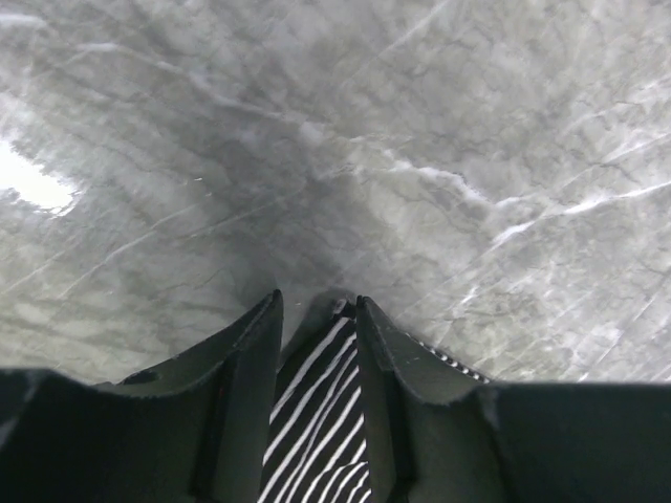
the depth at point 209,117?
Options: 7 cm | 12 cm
12 cm
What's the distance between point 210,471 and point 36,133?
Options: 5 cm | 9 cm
9 cm
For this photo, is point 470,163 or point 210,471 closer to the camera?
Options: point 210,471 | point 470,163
point 210,471
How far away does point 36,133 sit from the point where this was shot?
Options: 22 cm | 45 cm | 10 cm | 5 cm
10 cm
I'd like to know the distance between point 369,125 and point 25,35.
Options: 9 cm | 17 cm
9 cm
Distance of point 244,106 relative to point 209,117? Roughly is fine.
1 cm.
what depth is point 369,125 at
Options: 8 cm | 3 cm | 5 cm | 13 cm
13 cm
